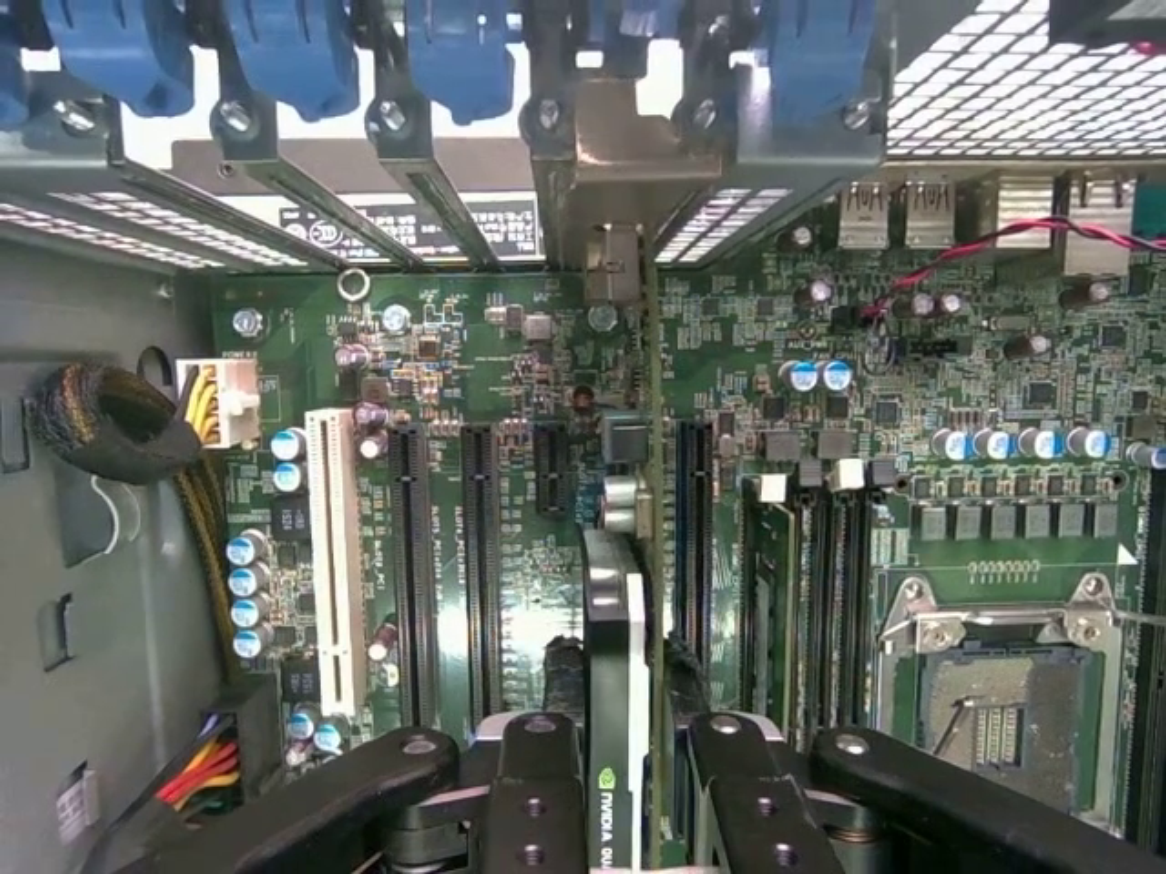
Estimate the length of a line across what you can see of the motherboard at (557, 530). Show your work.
Physical span ≈ 27.3 cm
Edges: (232, 526), (1144, 540)
Span in the image = √((1144 − 232)² + (540 − 526)²) = 912 px
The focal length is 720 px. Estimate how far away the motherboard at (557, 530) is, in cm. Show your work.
Distance from the camera = focal length × physical span ÷ span in the image = 720 × 27.3 ÷ 912 = 21.6 cm
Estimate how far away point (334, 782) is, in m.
0.090
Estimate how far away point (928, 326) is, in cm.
20.6
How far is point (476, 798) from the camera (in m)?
0.094
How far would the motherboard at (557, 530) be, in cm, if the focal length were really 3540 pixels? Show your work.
Distance from the camera = focal length × physical span ÷ span in the image = 3540 × 27.3 ÷ 912 = 106.0 cm
